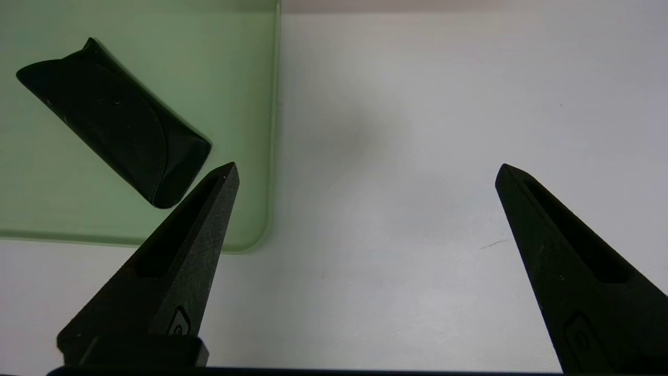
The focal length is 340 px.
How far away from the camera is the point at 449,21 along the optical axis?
0.301 metres

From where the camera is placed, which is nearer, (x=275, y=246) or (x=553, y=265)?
(x=553, y=265)

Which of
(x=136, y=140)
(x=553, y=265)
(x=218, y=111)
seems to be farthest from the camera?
(x=218, y=111)

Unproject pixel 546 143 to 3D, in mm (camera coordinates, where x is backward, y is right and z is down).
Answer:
(-292, 182, -41)

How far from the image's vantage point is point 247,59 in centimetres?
31.8

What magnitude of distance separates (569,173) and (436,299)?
0.520 feet

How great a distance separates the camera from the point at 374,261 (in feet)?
1.005

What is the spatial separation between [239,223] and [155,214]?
85 millimetres

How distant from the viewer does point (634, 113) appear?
0.286 m

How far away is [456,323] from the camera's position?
299 millimetres

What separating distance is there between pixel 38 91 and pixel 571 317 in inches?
15.88

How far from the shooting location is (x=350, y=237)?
309mm

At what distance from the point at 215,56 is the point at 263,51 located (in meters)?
0.047

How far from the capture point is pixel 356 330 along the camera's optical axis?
30.7cm

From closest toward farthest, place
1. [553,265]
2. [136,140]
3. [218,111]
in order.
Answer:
[553,265] → [136,140] → [218,111]

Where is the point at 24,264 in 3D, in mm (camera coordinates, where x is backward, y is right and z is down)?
(-341, -318, 75)

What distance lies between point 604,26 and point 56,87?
481mm

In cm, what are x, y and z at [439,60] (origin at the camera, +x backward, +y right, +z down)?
(-30.2, 9.2, -11.6)

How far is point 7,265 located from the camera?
343mm

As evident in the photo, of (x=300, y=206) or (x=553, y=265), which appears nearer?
(x=553, y=265)

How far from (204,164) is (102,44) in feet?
0.530

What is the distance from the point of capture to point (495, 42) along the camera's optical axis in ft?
0.976

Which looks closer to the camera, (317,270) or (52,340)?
(317,270)
